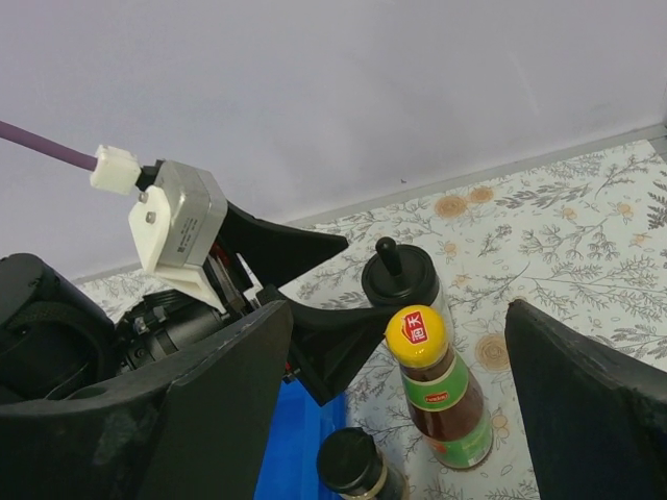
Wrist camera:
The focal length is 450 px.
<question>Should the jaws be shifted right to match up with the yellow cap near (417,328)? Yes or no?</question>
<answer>yes</answer>
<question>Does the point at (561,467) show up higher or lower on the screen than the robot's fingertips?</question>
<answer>In the image, the point at (561,467) appears lower than the robot's fingertips.</answer>
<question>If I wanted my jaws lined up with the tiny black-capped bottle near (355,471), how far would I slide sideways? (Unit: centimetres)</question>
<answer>To be in line with the tiny black-capped bottle near (355,471), the fingertips should slide 2.6 cm to the left.</answer>
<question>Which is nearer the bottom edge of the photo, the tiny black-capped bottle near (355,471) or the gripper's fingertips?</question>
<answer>The tiny black-capped bottle near (355,471) is closer to the bottom edge than the gripper's fingertips.</answer>
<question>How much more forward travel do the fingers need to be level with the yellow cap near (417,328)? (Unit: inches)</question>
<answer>Along where the gripper points, the separation between its tips and the yellow cap near (417,328) is 1.7 in.</answer>
